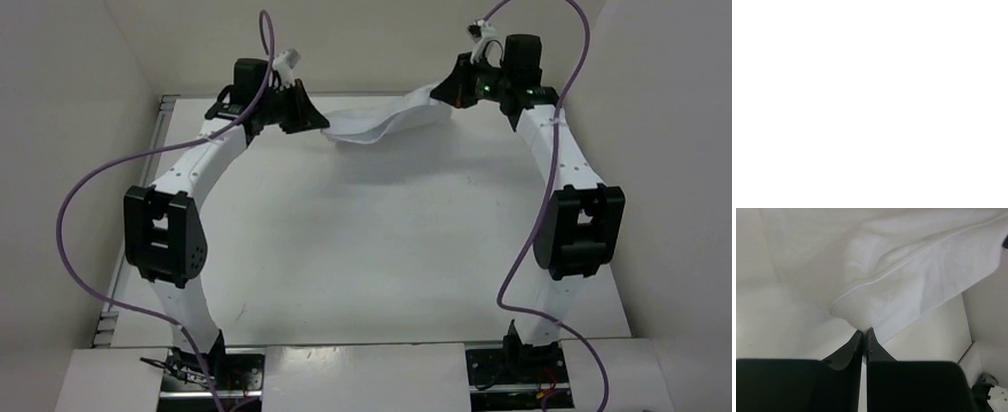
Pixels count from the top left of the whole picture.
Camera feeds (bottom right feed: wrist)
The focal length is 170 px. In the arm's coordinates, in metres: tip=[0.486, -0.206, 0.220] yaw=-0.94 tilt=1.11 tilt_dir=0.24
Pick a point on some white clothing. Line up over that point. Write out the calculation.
White clothing: at (914, 271)
Spot straight below the gripper: (802, 328)
Gap right in the image ≈ 0.067 m
Gap up in the image ≈ 0.066 m
Image right, in the arm's axes = (cos(yaw), sin(yaw)) = (cos(-0.94), sin(-0.94)) = (0.590, -0.808)
Image up, in the arm's axes = (-sin(yaw), cos(yaw)) = (0.808, 0.590)
Move = gap right × image right + gap up × image up = 0.067 × (0.590, -0.808) + 0.066 × (0.808, 0.590) = (0.093, -0.015) m
Goal = tip + move = (0.486, -0.206) + (0.093, -0.015) = (0.579, -0.221) m
Distance to move = √(0.093² + (-0.015)²) = 0.094 m
Lined up before the move (within 0.02 m)? 0.094 ≥ 0.02, so no
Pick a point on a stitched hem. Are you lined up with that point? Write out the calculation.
Stitched hem: at (906, 260)
Spot straight below the gripper: (802, 328)
Gap right in the image ≈ 0.059 m
Gap up in the image ≈ 0.079 m
Image right, in the arm's axes = (cos(yaw), sin(yaw)) = (cos(-0.94), sin(-0.94)) = (0.590, -0.808)
Image up, in the arm's axes = (-sin(yaw), cos(yaw)) = (0.808, 0.590)
Move = gap right × image right + gap up × image up = 0.059 × (0.590, -0.808) + 0.079 × (0.808, 0.590) = (0.099, -0.001) m
Goal = tip + move = (0.486, -0.206) + (0.099, -0.001) = (0.585, -0.207) m
Distance to move = √(0.099² + (-0.001)²) = 0.099 m
Lined up (within 0.02 m)? 0.099 ≥ 0.02, so no
